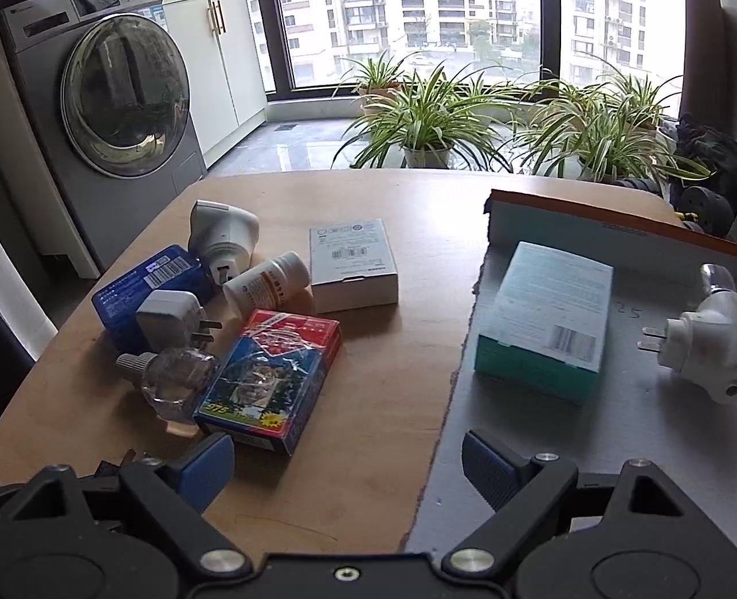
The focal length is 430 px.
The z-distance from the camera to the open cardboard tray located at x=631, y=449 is 18.6 cm.
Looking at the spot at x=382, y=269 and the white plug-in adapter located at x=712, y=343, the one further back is the spot at x=382, y=269.
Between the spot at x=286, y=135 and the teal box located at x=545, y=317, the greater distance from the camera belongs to the spot at x=286, y=135.
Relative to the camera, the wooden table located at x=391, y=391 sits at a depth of 23.7 cm.
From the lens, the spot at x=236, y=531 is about 17.8 cm away.
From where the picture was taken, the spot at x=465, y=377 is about 23.6 cm away.
